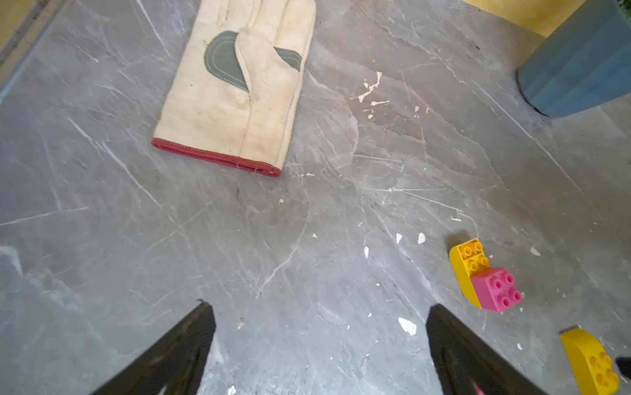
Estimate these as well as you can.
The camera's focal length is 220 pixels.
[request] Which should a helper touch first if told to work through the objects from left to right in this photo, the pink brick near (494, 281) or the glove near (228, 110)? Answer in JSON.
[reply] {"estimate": "the glove"}
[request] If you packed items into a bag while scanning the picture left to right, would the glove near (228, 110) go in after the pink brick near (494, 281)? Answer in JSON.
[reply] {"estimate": "no"}
